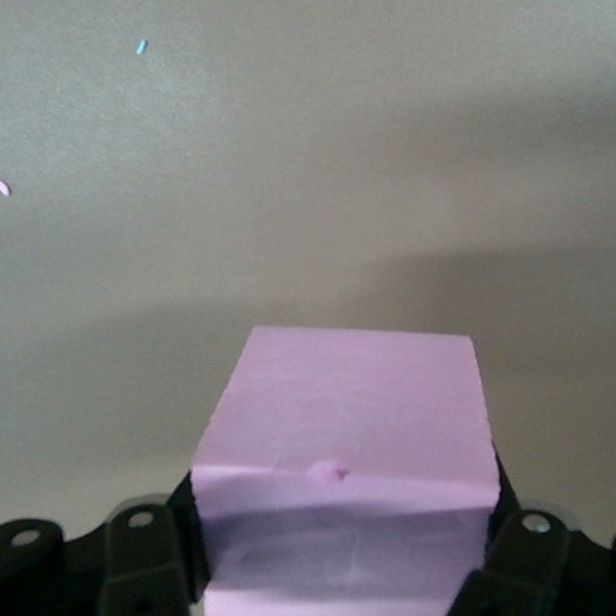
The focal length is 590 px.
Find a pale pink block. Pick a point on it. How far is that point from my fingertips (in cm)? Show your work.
Where the fingertips would meet: pixel (353, 481), depth ≈ 16.4 cm
Pale pink block: pixel (346, 476), depth ≈ 11.5 cm
Ahead = object depth − fingertip depth = 11.5 − 16.4 = -4.9 cm
Right of the fingertips ≈ 0.2 cm
Down from the fingertips ≈ -2.0 cm
Straight-line distance = √(ahead² + right² + down²) = √((-4.9)² + 0.2² + (-2.0)²) = 5.3 cm
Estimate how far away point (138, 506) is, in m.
0.115
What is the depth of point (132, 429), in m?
0.295
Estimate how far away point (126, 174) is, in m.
0.264
